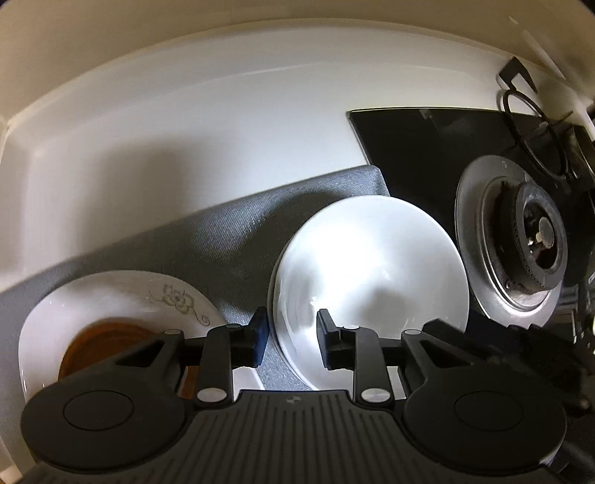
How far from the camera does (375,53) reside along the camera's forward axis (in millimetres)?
236

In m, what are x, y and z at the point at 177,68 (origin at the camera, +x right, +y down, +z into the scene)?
(-0.105, -0.162, 0.195)

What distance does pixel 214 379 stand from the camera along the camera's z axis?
66mm

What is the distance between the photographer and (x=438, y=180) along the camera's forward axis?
0.714ft

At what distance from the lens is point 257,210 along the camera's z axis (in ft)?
0.62

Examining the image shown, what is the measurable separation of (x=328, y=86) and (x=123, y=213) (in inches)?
8.21

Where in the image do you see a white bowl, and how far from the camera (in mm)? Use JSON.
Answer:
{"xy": [372, 283], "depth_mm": 174}

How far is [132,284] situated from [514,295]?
0.991 feet

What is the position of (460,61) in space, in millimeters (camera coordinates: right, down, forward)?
(217, -249, 257)

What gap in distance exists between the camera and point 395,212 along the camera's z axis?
142mm

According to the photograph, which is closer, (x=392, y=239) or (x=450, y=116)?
(x=392, y=239)

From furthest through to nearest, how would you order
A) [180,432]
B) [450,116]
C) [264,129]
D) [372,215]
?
1. [450,116]
2. [264,129]
3. [372,215]
4. [180,432]

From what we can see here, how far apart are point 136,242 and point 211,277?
0.204 ft

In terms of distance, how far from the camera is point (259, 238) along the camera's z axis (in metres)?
0.18

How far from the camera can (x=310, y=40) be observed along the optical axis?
8.19 inches

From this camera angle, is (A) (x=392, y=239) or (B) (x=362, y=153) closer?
(A) (x=392, y=239)

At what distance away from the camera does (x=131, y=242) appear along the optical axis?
175mm

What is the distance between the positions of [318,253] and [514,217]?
0.614 feet

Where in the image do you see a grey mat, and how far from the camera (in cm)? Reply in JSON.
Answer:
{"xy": [231, 238], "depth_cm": 18.2}

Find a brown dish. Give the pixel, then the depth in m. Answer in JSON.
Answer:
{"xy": [100, 346], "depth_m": 0.147}

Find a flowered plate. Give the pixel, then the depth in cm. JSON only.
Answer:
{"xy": [123, 298], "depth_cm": 15.0}
